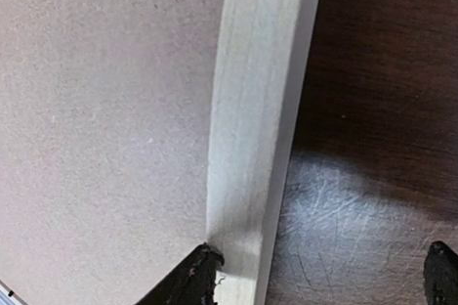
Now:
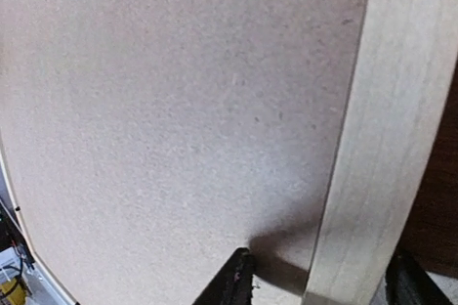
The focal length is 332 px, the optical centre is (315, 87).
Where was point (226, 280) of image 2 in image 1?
on the gripper
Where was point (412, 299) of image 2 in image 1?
on the gripper
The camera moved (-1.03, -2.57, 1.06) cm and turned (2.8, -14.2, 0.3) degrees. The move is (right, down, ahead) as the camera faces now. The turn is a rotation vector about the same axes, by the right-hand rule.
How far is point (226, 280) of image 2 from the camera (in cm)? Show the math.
Match in image 1: it moves with the camera, so can't triangulate
Depth ≈ 7.1 cm
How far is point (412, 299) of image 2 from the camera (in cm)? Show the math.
Match in image 1: it moves with the camera, so can't triangulate
Depth ≈ 6.6 cm
